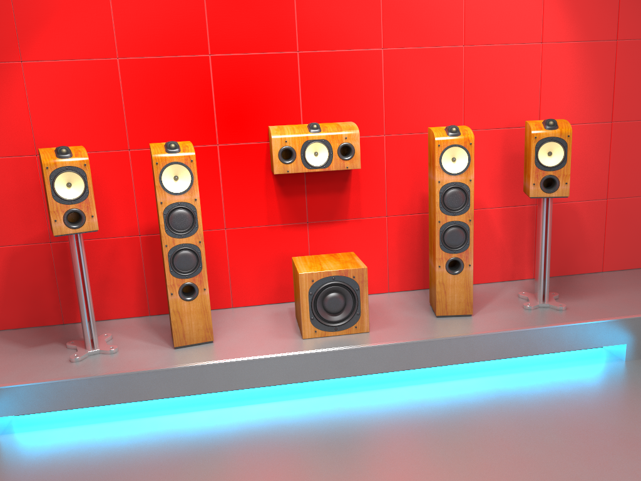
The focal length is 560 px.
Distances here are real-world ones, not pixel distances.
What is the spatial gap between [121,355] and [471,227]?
76.6 inches

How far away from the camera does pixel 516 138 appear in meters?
3.49

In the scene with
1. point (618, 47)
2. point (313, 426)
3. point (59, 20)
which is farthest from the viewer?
point (618, 47)

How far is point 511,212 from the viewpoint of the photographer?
11.8 ft

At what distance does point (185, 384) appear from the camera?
2.67 m

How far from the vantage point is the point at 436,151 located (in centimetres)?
291

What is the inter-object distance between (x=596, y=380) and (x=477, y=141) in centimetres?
153

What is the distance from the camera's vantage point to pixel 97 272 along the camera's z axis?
328cm

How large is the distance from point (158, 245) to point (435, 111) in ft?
6.09

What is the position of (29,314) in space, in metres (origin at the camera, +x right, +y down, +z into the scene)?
(-1.71, 0.44, 3.27)

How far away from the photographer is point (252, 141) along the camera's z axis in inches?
128

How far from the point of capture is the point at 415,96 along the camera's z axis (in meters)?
3.34

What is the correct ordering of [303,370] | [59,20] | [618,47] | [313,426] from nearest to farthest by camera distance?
[313,426]
[303,370]
[59,20]
[618,47]

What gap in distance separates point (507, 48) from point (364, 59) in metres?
0.89

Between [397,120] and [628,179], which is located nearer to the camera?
[397,120]

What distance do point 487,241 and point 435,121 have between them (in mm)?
851

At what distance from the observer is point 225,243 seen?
336 cm

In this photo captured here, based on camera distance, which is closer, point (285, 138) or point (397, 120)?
point (285, 138)

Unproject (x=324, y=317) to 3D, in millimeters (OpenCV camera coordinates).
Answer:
(21, 400, 2896)

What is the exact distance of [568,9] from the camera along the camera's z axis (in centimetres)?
337

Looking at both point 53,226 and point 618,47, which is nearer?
point 53,226

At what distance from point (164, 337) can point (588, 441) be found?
6.95 ft

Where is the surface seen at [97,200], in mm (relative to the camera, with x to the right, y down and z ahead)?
(-1284, -232, 3193)
